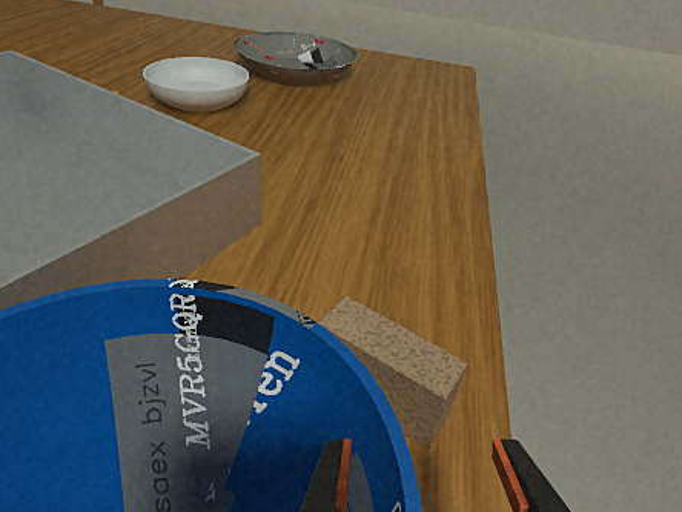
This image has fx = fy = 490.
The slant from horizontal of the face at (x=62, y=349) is 71°.
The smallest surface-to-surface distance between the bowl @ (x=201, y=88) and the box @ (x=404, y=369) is 286 mm.
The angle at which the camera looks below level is 39°.
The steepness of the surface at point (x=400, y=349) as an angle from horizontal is 0°.
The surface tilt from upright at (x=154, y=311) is 13°.
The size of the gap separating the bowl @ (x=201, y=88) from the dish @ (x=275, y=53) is 23 mm.
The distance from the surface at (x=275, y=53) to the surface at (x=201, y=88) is 152 mm.
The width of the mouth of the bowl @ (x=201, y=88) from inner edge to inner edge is 93 mm.
